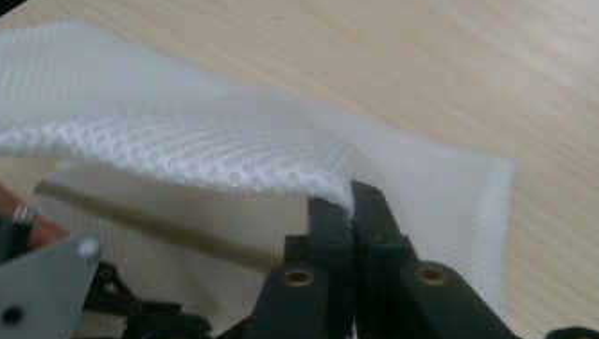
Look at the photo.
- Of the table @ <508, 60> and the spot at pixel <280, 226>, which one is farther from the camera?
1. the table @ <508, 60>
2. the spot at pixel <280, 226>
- 1
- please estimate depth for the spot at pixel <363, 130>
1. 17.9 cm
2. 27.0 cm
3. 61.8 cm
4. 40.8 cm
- 2
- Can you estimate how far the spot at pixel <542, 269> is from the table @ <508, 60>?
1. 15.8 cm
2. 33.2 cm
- 1
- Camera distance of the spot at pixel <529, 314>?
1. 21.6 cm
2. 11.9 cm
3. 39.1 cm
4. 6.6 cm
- 1
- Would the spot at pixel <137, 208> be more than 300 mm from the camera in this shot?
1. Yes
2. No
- 2
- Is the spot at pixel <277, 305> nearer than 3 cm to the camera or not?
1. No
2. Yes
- 1
